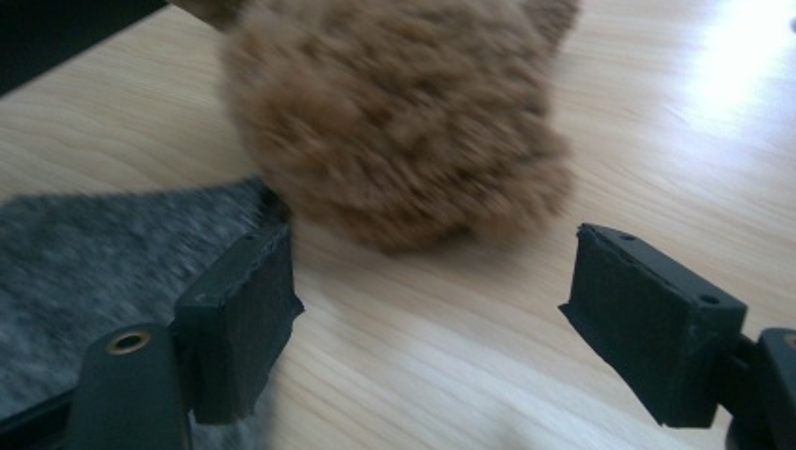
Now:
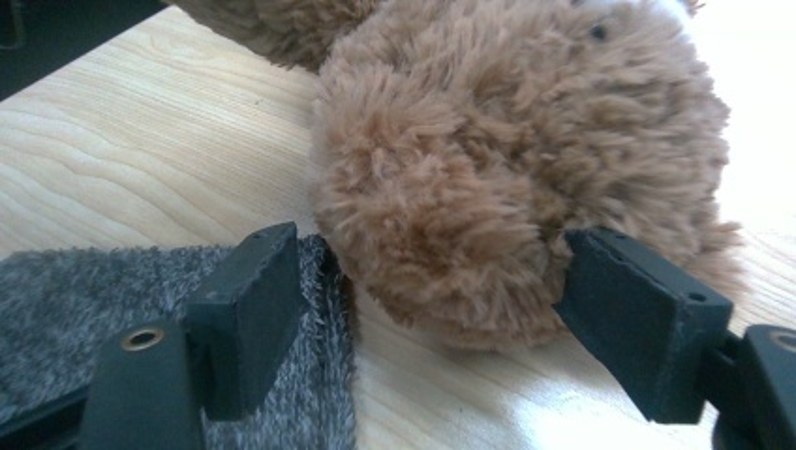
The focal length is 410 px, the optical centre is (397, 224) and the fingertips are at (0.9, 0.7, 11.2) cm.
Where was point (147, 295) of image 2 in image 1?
[121, 224]
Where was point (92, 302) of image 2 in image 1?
[78, 230]
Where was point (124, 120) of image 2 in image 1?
[112, 105]
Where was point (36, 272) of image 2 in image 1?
[34, 209]
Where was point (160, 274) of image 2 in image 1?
[132, 209]
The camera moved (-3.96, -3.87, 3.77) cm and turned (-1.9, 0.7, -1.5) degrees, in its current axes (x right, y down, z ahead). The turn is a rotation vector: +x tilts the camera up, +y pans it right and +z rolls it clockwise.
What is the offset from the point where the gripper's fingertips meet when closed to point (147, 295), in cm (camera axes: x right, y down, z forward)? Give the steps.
Same point in image 1: (121, 224)
Lens distortion: small
With the camera's turn undone = (121, 224) rotated by (1.9, -0.7, 1.5) degrees = (114, 203)
Shift in y = 203 − 295 = -92 px
Pixels from centre = 203 − 224 = -21 px
Depth = (focal length × move down − pixels from centre × move ahead) / shift = (410 × (-3.87) − (-21) × 3.77) / (-92) = (-1586.7 − (-79.17)) / (-92) = -1507.53 / (-92) = 16.4 cm
Right of the camera = (x − centre x) × depth / focal length = (147 − 397) × 16.4 / 410 = -10.0 cm
Down from the camera = (y − centre y) × depth / focal length = (295 − 224) × 16.4 / 410 = 2.8 cm
From the fingertips = (right, down, depth) − fingertips = (-10.0, 2.8, 16.4) − (0.9, 0.7, 11.2) = (-10.9, 2.1, 5.2) cm
Between the fingers? no
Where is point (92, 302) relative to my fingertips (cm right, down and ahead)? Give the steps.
Same point in image 1: (78, 230)
Lens distortion: small
With the camera's turn undone = (78, 230) rotated by (1.9, -0.7, 1.5) degrees = (70, 208)
Shift in y = 208 − 302 = -94 px
Pixels from centre = 208 − 224 = -16 px
Depth = (focal length × move down − pixels from centre × move ahead) / shift = (410 × (-3.87) − (-16) × 3.77) / (-94) = (-1586.7 − (-60.32)) / (-94) = -1526.38 / (-94) = 16.2 cm
Right of the camera ≈ -12.2 cm
Down from the camera ≈ 3.2 cm
From the fingertips = (right, down, depth) − fingertips = (-12.2, 3.2, 16.2) − (0.9, 0.7, 11.2) = (-13.1, 2.5, 5.0) cm
Between the fingers? no
